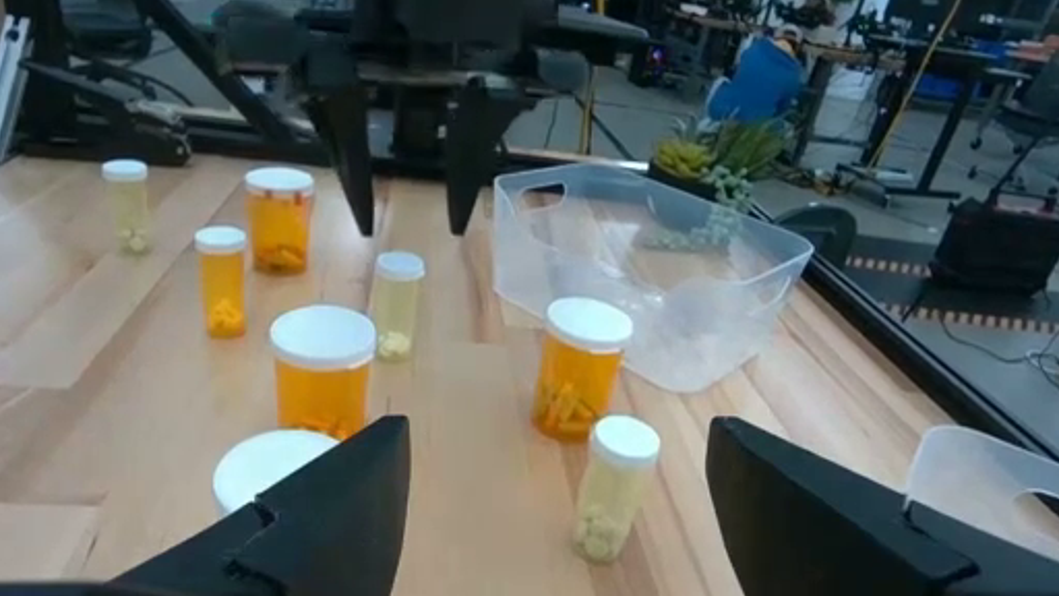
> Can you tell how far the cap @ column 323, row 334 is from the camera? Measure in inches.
~11.8 in
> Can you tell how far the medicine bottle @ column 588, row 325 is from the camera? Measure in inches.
~13.6 in
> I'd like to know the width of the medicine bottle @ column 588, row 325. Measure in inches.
~1.6 in
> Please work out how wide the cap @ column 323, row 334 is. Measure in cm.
~4.5 cm
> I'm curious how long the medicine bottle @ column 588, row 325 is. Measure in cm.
~7.6 cm
